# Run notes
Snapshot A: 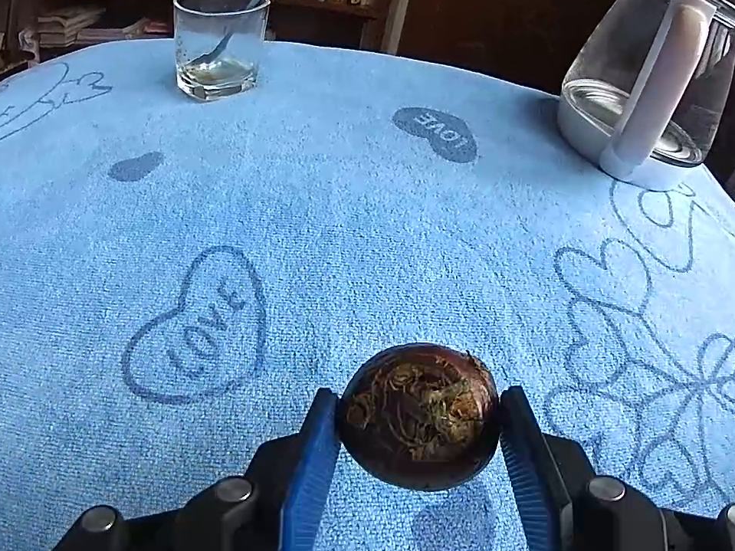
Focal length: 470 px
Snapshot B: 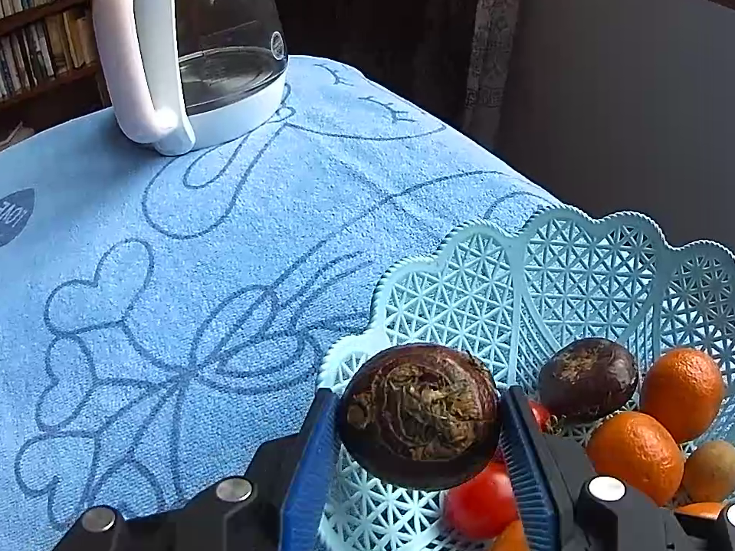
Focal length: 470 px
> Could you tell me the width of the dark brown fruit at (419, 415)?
4.1 centimetres
